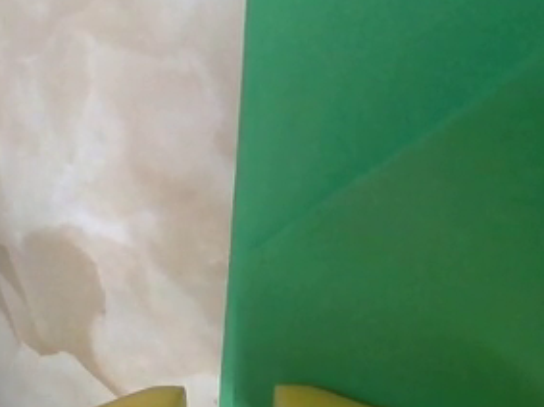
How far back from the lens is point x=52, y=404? It's 14.4 cm away.
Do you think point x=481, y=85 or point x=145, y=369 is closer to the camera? Point x=481, y=85 sits closer.
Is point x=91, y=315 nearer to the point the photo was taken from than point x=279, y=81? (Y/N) N
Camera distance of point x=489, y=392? It's about 7.3 cm away.
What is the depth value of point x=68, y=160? Point x=68, y=160 sits about 11.9 cm away.
